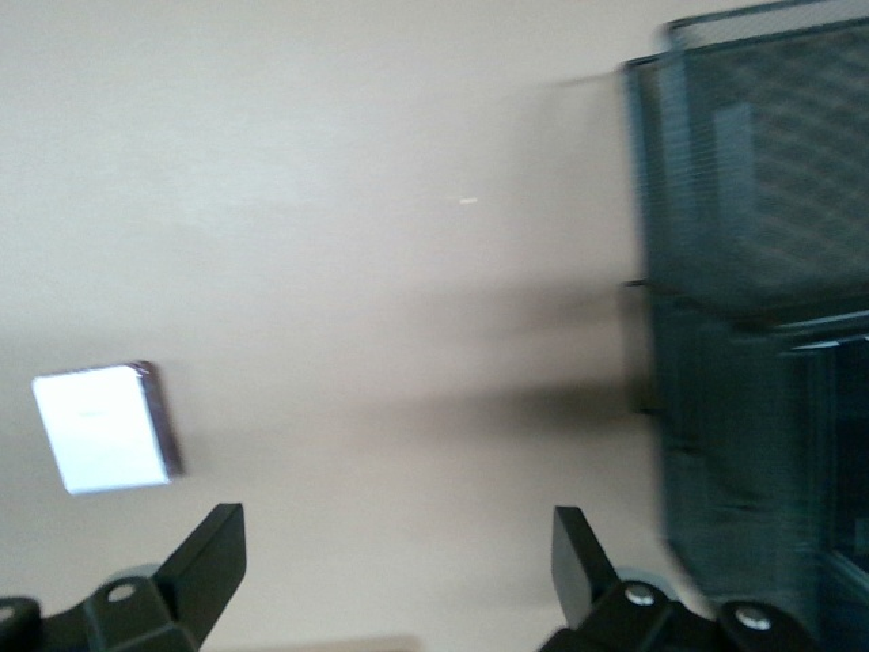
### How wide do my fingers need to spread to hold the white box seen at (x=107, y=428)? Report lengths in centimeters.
8.3 cm

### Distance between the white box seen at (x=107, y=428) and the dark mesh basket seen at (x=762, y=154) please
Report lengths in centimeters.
47.2 cm

